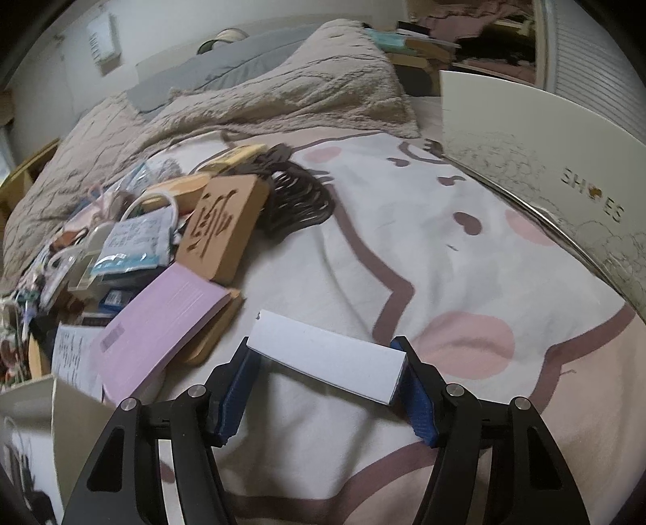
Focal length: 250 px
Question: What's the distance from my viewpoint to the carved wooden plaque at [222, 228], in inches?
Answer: The carved wooden plaque at [222, 228] lies at roughly 5.9 inches from the camera.

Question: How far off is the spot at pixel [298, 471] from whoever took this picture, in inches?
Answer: The estimated depth of the spot at pixel [298, 471] from the camera is 2.9 inches.

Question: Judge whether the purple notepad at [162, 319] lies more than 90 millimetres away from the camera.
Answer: yes

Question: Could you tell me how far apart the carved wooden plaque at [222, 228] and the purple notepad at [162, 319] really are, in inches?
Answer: The direct distance between the carved wooden plaque at [222, 228] and the purple notepad at [162, 319] works out to 2.7 inches.

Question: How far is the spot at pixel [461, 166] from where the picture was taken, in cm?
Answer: Relative to the camera, the spot at pixel [461, 166] sits at a depth of 22.5 centimetres.

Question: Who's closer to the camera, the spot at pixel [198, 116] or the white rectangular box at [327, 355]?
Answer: Of the spot at pixel [198, 116] and the white rectangular box at [327, 355], the one in front from the camera's view is the white rectangular box at [327, 355].

